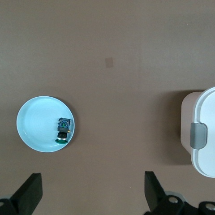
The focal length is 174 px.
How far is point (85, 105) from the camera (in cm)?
56.3
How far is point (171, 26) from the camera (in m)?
0.527
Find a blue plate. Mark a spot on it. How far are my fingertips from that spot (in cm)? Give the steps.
Where the fingertips would meet: pixel (94, 174), depth ≈ 16.4 cm
Blue plate: pixel (34, 126), depth ≈ 57.0 cm
Forward = object depth - fingertip depth = 57.0 - 16.4 = 40.6 cm
Right of the fingertips ≈ -22.2 cm
Down from the fingertips ≈ -0.7 cm
Total distance = √(forward² + right² + down²) = √(40.6² + (-22.2)² + (-0.7)²) = 46.3 cm
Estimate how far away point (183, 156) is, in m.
0.593
